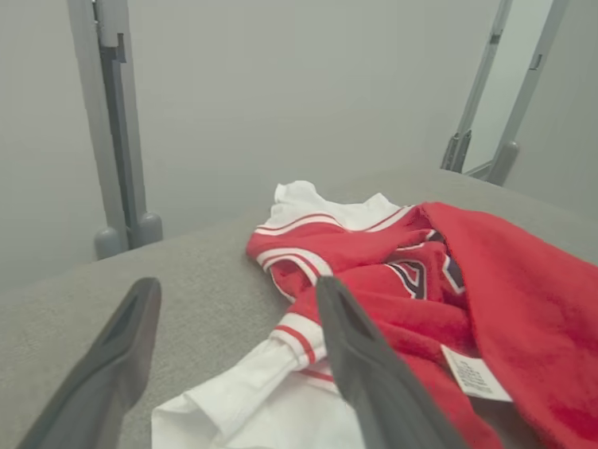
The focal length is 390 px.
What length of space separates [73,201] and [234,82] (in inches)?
11.94

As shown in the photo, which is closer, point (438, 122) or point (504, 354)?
point (504, 354)

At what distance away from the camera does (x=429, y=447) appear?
0.200ft

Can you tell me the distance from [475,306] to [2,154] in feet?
1.649

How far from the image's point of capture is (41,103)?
0.435 metres

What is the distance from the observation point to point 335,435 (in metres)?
0.168

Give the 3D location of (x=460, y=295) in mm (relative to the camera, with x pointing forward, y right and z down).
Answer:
(243, 96, 43)

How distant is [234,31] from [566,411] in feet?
1.924

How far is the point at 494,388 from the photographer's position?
0.190 meters

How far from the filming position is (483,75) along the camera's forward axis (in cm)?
111.6

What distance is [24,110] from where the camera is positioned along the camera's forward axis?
1.389 feet

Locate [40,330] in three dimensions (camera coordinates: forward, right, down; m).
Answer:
(0.213, -0.156, 0.064)

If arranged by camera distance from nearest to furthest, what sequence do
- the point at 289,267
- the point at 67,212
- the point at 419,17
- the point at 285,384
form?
the point at 285,384 → the point at 289,267 → the point at 67,212 → the point at 419,17

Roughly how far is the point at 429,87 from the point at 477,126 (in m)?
0.267

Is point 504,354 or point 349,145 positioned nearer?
point 504,354

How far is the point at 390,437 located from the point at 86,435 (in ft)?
0.168

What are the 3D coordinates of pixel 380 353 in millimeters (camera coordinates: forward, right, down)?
(79, 16, 26)

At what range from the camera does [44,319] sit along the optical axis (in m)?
0.223

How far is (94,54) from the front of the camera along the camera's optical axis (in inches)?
18.27

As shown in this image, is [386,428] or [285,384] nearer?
[386,428]

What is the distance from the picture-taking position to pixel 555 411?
0.622ft

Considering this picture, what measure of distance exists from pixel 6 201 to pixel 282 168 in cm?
47.2

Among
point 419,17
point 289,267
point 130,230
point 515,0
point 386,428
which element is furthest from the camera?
point 515,0
